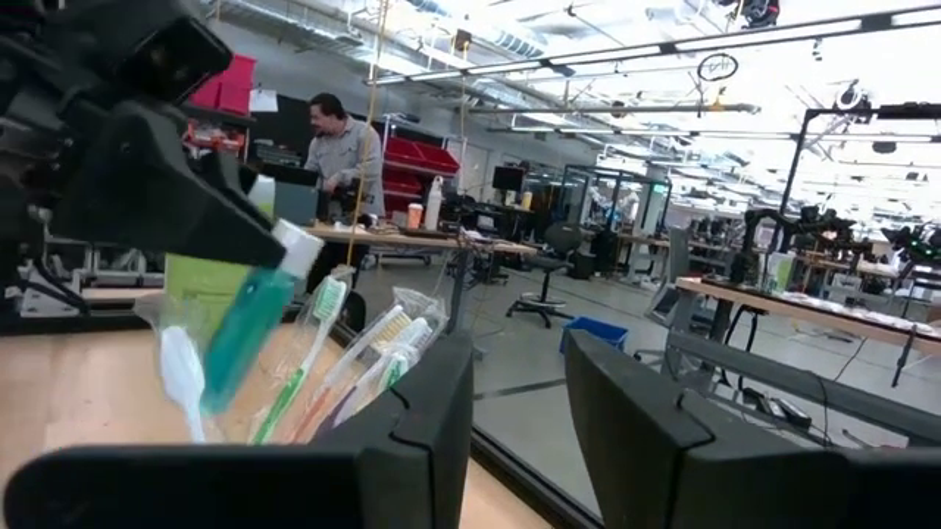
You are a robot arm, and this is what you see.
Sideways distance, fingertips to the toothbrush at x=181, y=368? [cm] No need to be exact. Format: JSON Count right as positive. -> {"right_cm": -12}
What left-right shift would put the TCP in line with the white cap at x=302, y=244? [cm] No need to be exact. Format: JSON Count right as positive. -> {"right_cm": -9}
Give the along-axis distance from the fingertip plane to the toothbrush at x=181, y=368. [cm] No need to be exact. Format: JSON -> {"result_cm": 6}
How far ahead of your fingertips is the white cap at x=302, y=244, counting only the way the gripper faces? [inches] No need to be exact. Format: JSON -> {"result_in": 5}
